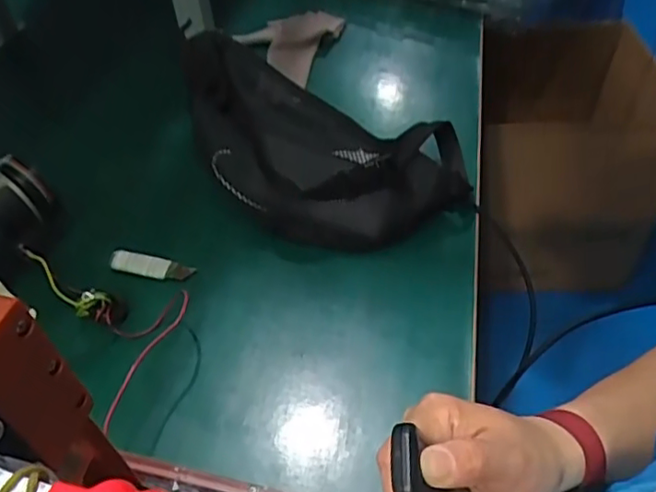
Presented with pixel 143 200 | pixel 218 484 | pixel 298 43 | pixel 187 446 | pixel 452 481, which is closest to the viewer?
pixel 452 481

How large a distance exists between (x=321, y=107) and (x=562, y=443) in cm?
38.6

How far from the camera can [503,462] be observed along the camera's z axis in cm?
27.8

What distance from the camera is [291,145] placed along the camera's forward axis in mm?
588

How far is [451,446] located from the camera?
269 millimetres

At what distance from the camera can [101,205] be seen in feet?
2.326

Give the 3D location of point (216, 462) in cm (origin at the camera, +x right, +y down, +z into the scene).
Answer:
(-9.4, 18.1, 49.4)

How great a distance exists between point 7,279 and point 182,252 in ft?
0.552

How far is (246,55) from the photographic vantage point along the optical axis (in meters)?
0.555

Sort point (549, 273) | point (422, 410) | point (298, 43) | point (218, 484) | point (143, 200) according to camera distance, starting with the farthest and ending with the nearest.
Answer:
1. point (549, 273)
2. point (298, 43)
3. point (143, 200)
4. point (218, 484)
5. point (422, 410)

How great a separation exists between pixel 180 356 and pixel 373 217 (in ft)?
0.753

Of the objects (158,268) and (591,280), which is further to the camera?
(591,280)

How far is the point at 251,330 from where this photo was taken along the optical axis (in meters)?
0.553

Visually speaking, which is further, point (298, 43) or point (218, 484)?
point (298, 43)

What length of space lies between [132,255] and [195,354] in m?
0.132

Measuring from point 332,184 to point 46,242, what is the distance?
0.286 m

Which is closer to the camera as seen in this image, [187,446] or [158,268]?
[187,446]

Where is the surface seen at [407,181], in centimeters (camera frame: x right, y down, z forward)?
(7.9, -6.4, 58.9)

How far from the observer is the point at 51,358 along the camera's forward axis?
0.236 metres

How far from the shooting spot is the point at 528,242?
1281 mm

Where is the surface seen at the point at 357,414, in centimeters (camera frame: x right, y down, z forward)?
(2.5, 14.3, 50.2)

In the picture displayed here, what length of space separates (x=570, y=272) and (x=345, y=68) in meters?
0.811

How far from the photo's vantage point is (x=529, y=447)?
11.78 inches
